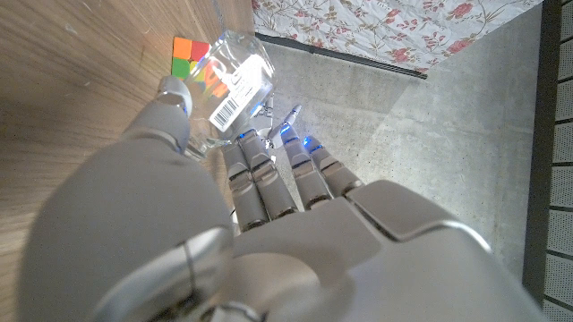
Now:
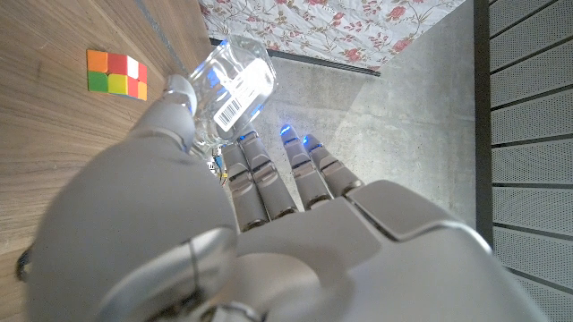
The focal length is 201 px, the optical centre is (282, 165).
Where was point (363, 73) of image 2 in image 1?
[407, 75]
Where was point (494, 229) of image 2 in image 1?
[548, 257]
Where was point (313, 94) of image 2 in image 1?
[352, 94]
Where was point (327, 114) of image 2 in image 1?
[365, 115]
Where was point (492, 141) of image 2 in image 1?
[554, 159]
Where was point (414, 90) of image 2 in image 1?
[464, 96]
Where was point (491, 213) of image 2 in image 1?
[545, 239]
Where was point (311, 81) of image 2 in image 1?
[350, 81]
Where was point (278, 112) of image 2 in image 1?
[315, 110]
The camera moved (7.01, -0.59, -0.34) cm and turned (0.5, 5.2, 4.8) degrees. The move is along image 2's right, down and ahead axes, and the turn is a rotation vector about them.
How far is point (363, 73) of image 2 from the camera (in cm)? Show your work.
In image 1: (407, 75)
Lens distortion: small, but non-square pixels can throw off triangulation
Estimated depth ≈ 111.9 cm
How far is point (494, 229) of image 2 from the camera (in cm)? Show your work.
In image 1: (548, 257)
Lens distortion: small, but non-square pixels can throw off triangulation
Estimated depth ≈ 109.6 cm
